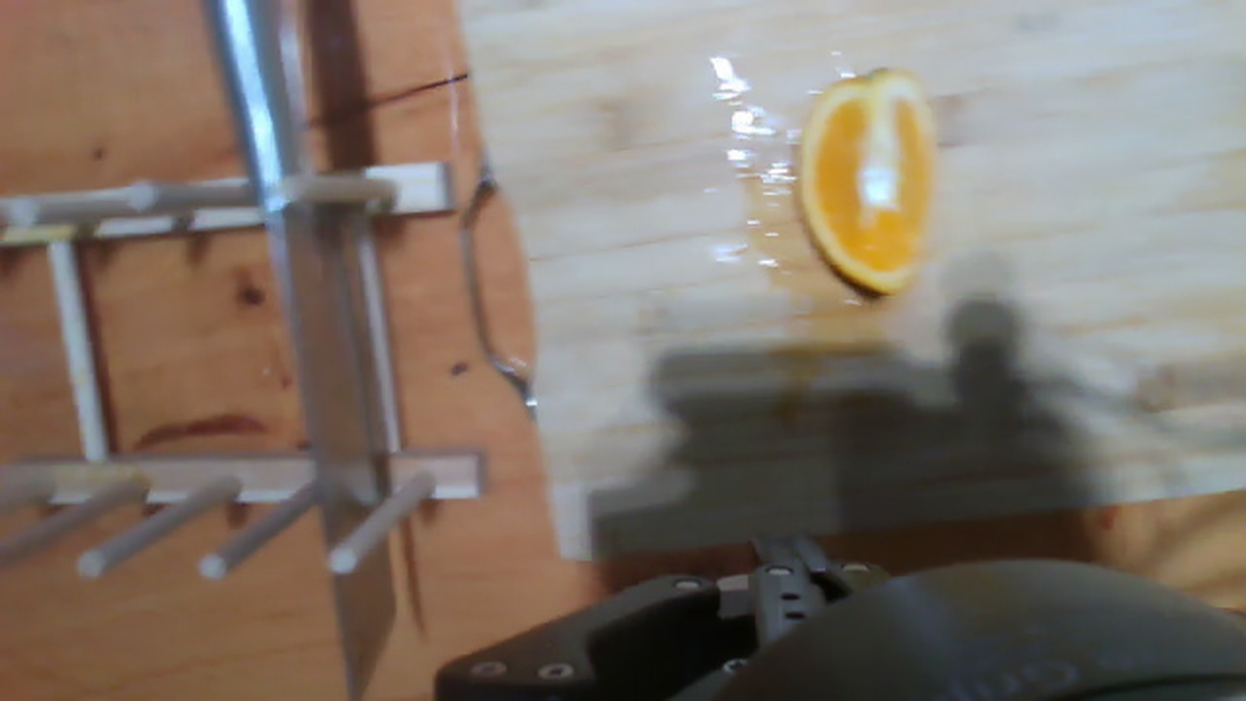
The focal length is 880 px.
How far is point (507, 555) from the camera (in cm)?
39.8
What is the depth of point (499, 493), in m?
0.39
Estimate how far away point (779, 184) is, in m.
0.35
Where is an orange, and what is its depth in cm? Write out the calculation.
Location: (867, 139)
Edge pixels: (859, 285), (872, 72)
Span in the image = √((872 − 859)² + (285 − 72)²) = 213 px
True span ≈ 7.5 cm
Distance = focal length × true span / span in the image = 880 × 7.5 / 213 = 31.0 cm
